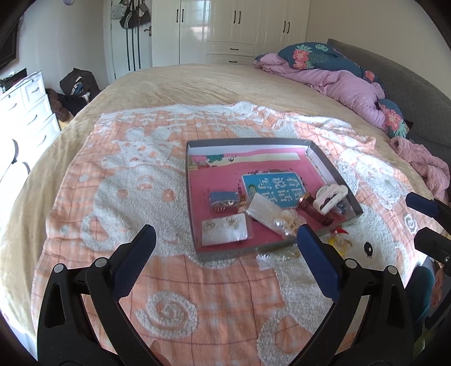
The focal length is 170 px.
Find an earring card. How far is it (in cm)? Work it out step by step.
Pixel: (224, 232)
Edge pixels: (201, 233), (250, 225)
Span in pixels = sqrt((250 - 201)**2 + (233 - 225)**2) = 50 px
Real span ~ 6.9 cm
Depth = focal length * real span / span in pixels = 170 * 6.9 / 50 = 23.5 cm
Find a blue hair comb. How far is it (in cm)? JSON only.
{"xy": [223, 199], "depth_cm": 25.3}
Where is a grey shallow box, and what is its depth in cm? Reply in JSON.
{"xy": [331, 166], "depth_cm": 33.6}
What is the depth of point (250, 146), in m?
0.374
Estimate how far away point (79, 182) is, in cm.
27.1
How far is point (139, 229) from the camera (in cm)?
22.9
